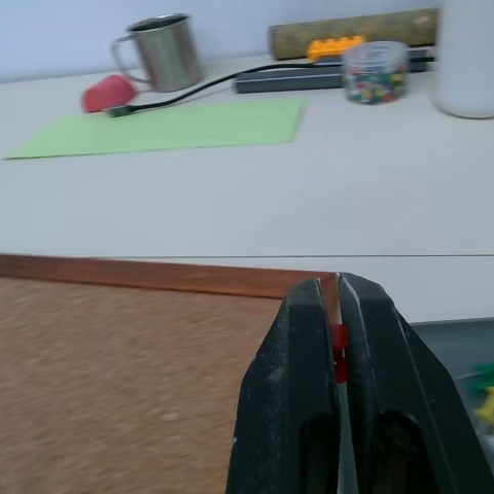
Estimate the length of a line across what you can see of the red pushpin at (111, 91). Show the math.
Physical span ≈ 6.1 cm
Edges: (81, 99), (132, 86)
Span in pixels = √((132 - 81)² + (99 - 86)²) = 53 px
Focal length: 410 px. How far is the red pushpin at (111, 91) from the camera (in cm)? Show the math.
Distance from the camera = focal length × physical span / span in pixels = 410 × 6.1 / 53 = 47.2 cm
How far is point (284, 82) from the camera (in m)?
0.453
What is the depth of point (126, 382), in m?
0.172
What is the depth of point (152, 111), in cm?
46.4
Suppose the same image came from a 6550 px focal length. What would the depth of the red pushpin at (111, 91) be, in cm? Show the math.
Distance from the camera = focal length × physical span / span in pixels = 6550 × 6.1 / 53 = 753.9 cm
